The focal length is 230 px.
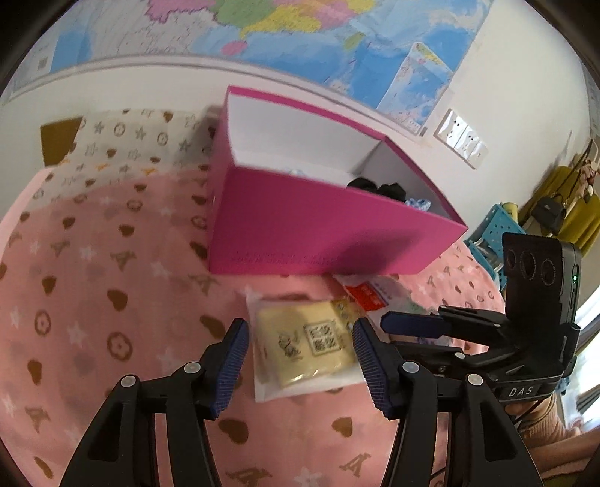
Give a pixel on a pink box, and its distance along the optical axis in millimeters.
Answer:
(330, 232), 179 millimeters

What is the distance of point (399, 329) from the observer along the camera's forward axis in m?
0.168

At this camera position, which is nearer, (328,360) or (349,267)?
(328,360)

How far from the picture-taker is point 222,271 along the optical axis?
0.186 metres

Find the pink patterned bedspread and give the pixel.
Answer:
(93, 299)

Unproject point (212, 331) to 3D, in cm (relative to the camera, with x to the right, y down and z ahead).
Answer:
(-6.4, 4.9, 15.4)

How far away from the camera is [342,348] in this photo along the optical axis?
5.80 inches

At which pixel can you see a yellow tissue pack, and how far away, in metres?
[311,341], 0.142 metres

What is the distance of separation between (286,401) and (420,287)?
24.5 centimetres

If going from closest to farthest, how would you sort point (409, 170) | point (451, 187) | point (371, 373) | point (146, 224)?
point (371, 373) → point (146, 224) → point (409, 170) → point (451, 187)

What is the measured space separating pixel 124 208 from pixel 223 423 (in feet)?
0.728

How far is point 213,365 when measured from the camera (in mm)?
77

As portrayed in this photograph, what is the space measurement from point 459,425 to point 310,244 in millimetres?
160

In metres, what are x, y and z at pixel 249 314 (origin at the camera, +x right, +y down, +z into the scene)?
(-0.040, 0.040, 0.174)

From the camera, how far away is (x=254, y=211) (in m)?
0.142

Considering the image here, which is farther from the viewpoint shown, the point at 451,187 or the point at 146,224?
the point at 451,187

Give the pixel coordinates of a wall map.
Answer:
[300, 33]

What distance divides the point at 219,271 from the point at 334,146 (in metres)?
0.306

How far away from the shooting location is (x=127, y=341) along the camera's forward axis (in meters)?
0.120

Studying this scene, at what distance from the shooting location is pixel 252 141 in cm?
32.3

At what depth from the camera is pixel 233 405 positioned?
12.6 centimetres
